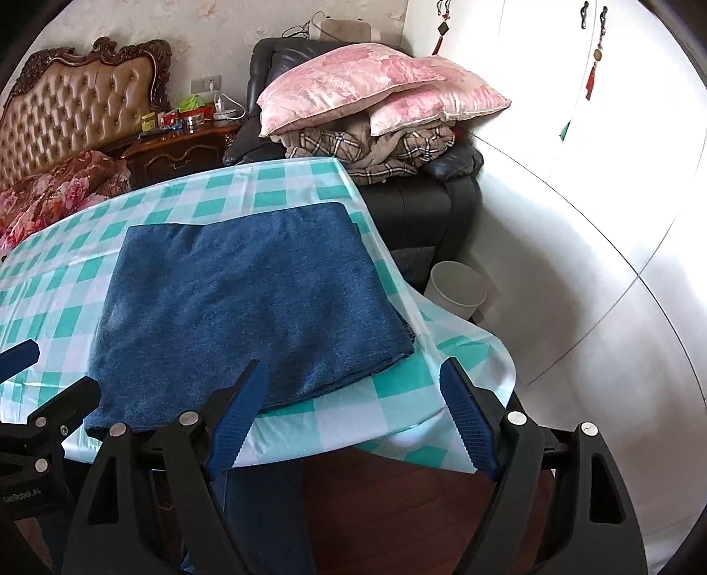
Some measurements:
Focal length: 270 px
Q1. Give the pixel coordinates of a white bin.
A1. (458, 288)

Q2. Which is the closer of the two, point (318, 244) or point (262, 437)?
A2. point (262, 437)

Q3. Point (208, 88) — depth?
A3. 101.2 centimeters

